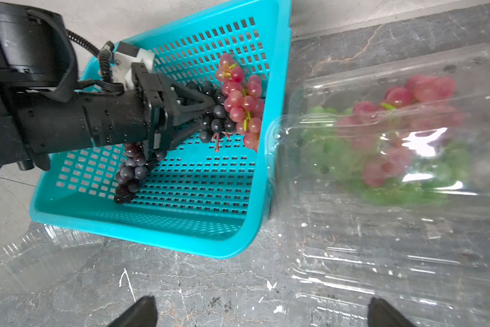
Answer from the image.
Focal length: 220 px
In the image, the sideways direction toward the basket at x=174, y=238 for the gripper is left.
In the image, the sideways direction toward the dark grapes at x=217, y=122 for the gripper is left.
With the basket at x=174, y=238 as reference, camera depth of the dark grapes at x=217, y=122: farther.
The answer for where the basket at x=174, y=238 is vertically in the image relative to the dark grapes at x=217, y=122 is down.
